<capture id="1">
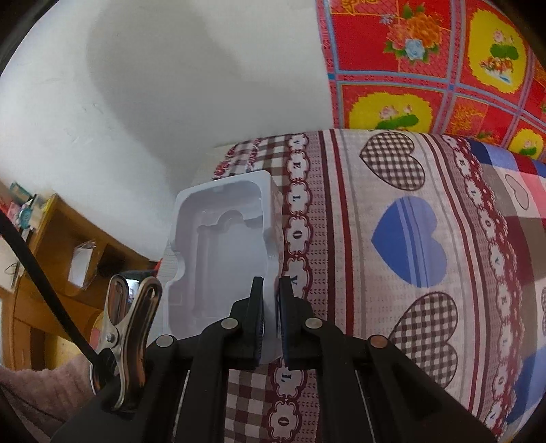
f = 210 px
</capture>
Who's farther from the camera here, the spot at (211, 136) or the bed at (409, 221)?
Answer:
spot at (211, 136)
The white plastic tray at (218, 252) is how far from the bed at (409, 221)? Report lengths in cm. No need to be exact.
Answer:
16
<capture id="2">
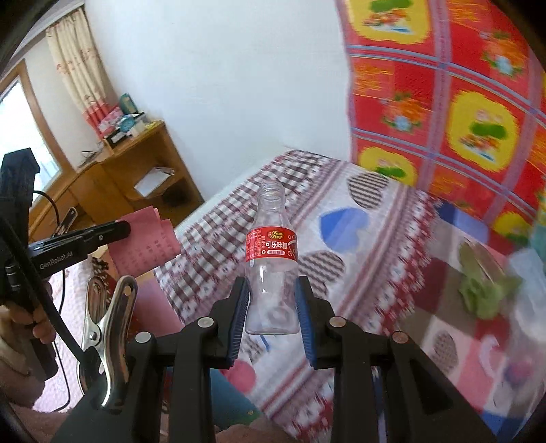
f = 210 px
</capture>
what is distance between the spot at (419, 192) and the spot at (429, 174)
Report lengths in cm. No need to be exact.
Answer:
4
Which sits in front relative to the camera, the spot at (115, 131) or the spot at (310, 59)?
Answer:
spot at (310, 59)
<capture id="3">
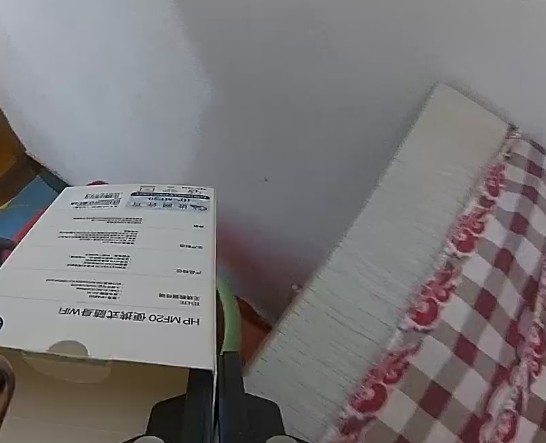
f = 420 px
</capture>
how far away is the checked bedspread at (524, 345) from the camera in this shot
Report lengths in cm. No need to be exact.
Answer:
15
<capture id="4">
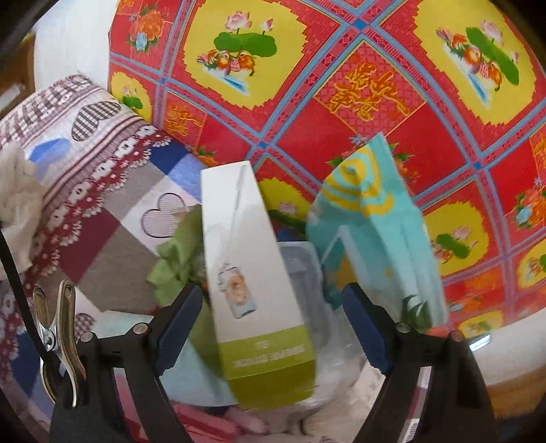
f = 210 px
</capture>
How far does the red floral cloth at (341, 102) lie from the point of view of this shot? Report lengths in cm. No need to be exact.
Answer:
14
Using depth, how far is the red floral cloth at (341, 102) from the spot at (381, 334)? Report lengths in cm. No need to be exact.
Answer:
16
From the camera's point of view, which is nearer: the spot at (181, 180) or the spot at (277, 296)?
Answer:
spot at (277, 296)
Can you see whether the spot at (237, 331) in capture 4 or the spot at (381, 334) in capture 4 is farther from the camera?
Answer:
spot at (237, 331) in capture 4
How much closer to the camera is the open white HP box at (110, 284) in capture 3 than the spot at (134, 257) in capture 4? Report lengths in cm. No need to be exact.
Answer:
4
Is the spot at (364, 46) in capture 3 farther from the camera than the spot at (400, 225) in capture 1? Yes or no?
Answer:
Yes
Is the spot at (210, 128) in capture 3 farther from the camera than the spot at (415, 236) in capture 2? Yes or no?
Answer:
Yes
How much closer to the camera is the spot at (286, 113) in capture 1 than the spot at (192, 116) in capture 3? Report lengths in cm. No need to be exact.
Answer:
20
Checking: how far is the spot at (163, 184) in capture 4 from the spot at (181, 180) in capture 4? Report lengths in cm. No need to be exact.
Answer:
2
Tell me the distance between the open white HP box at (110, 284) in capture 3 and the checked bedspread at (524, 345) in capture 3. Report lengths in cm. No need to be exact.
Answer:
16
